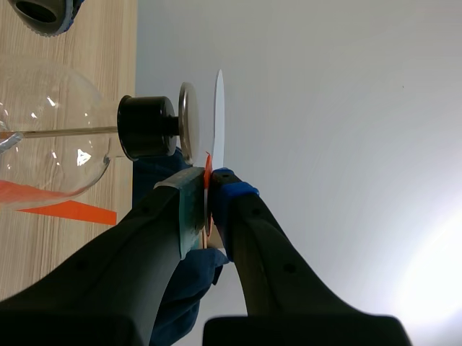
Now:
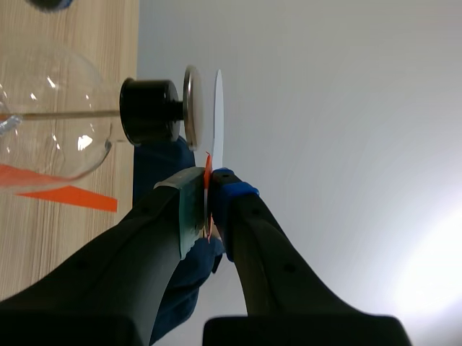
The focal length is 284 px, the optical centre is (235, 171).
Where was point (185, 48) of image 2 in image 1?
[181, 63]
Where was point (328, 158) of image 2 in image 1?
[325, 167]
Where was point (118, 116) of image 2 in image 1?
[115, 132]
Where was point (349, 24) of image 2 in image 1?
[341, 36]
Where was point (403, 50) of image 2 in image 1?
[394, 59]
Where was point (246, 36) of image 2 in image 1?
[240, 50]
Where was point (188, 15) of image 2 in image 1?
[183, 31]
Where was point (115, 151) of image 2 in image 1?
[114, 166]
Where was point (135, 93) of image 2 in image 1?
[132, 110]
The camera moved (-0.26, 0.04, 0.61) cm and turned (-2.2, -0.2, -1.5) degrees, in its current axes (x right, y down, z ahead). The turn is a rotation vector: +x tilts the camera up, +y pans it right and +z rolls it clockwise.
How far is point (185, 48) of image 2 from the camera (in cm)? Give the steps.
Same point in image 1: (181, 63)
Lens distortion: small
With the camera's turn undone = (181, 63) rotated by (2.2, 0.2, 1.5) degrees = (184, 49)
Disparity in x = 184 - 185 = -1 px, too small to triangulate
Depth ≈ 73.4 cm
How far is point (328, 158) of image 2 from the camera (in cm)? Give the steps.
Same point in image 1: (325, 167)
Lens distortion: small
With the camera's turn undone = (325, 167) rotated by (2.2, 0.2, 1.5) degrees = (326, 158)
Disparity in x = 326 - 328 = -2 px, too small to triangulate
Depth ≈ 94.0 cm
